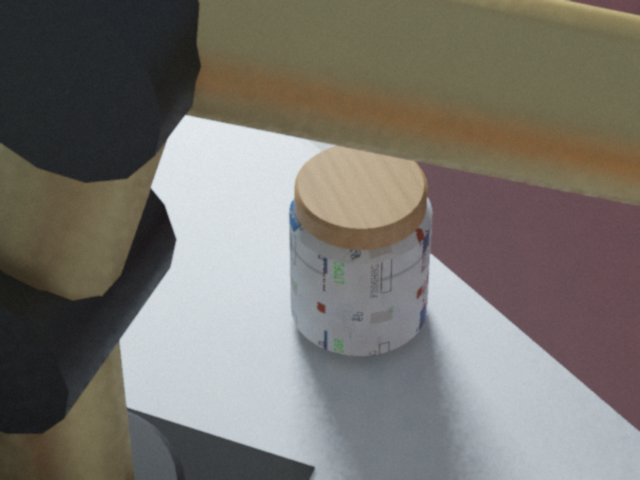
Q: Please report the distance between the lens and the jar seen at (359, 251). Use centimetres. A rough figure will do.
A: 101 cm
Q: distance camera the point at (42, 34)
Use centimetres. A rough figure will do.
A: 68 cm
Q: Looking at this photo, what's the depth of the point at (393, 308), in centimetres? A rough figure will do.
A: 104 cm
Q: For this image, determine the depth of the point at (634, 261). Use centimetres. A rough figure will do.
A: 127 cm
